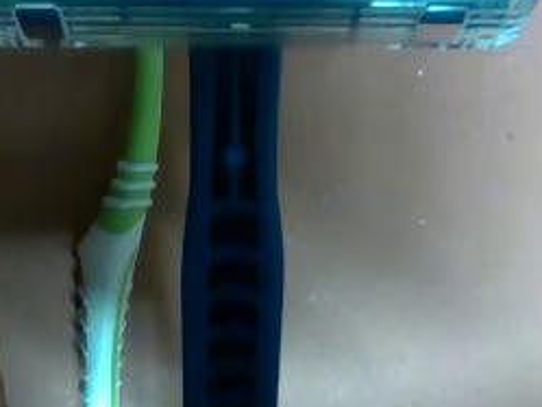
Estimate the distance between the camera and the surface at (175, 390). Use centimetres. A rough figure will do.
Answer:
14 centimeters
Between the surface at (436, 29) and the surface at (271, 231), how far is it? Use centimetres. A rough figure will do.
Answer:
3 centimeters
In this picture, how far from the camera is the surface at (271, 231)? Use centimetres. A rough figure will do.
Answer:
8 centimeters
